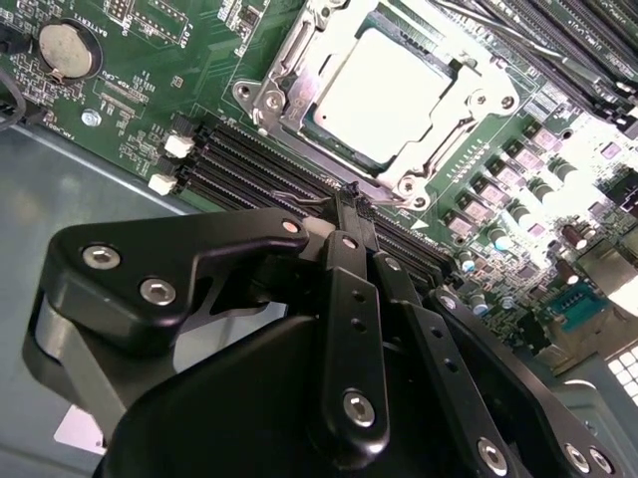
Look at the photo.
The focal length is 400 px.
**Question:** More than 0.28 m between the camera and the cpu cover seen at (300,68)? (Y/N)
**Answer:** N

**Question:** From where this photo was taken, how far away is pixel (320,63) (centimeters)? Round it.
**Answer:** 15

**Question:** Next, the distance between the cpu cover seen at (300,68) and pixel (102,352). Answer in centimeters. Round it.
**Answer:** 12

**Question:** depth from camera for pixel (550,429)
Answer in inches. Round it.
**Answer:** 3

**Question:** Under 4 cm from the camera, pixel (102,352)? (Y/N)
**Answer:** N

